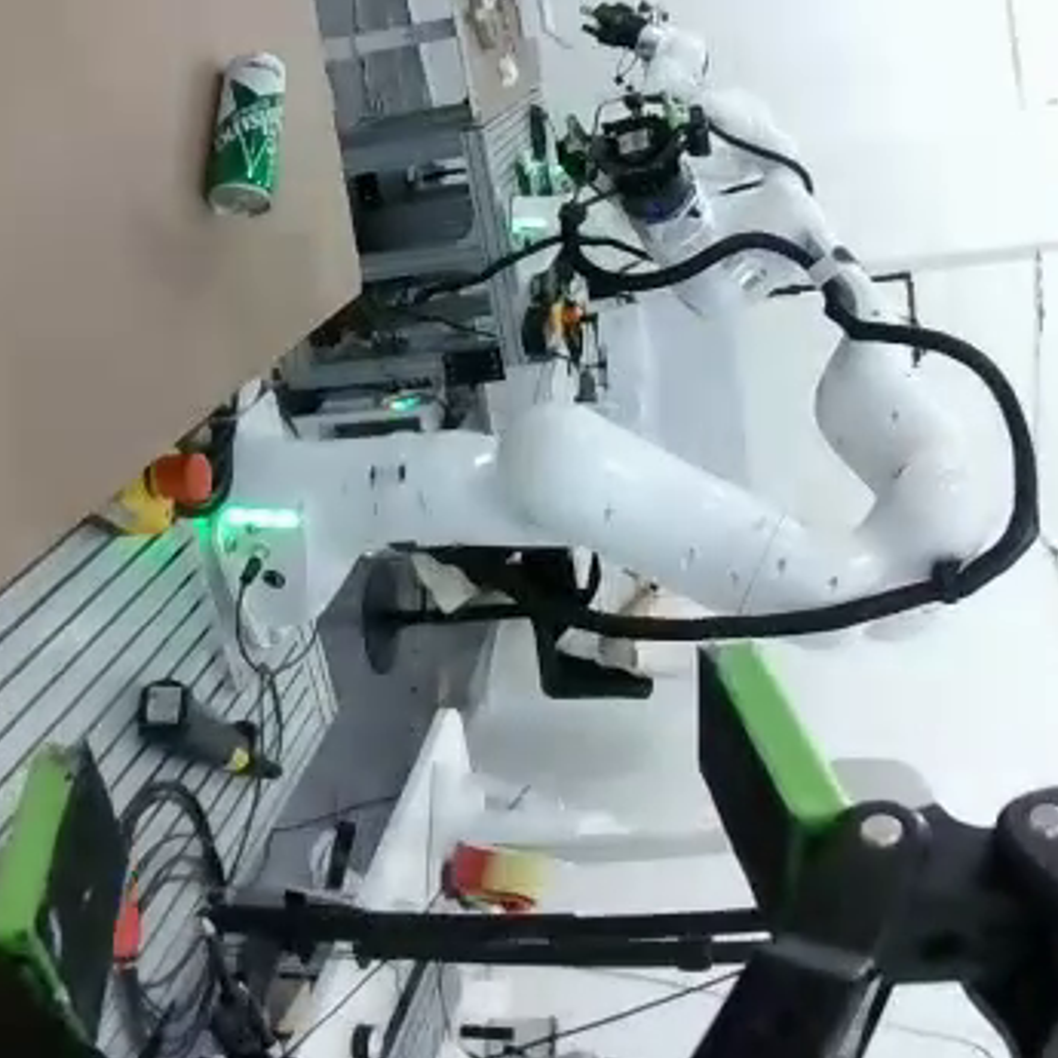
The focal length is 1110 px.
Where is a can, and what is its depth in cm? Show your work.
Location: (253, 133)
Edge pixels: (240, 210), (248, 57)
Apparent span = √((248 - 240)² + (210 - 57)²) = 153 px
Physical span ≈ 12.0 cm
Depth = focal length × physical span / apparent span = 1110 × 12.0 / 153 = 87.1 cm
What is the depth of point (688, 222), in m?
1.100
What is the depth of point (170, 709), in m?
0.946
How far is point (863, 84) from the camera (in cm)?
399.1
